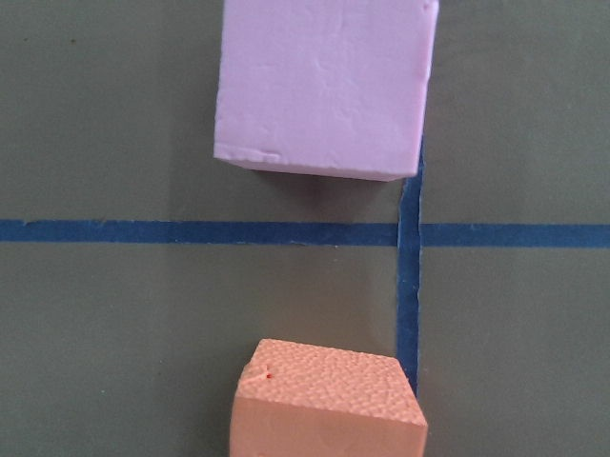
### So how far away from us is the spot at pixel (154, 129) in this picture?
about 19 cm

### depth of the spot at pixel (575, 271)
about 18 cm

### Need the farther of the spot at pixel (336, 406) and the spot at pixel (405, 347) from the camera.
the spot at pixel (405, 347)

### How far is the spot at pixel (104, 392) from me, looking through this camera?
about 20 cm

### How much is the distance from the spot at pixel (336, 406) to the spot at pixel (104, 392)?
about 12 cm

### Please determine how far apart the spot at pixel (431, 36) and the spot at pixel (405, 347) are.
about 12 cm

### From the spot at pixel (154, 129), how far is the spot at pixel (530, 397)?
about 20 cm

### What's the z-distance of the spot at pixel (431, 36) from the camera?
about 13 cm

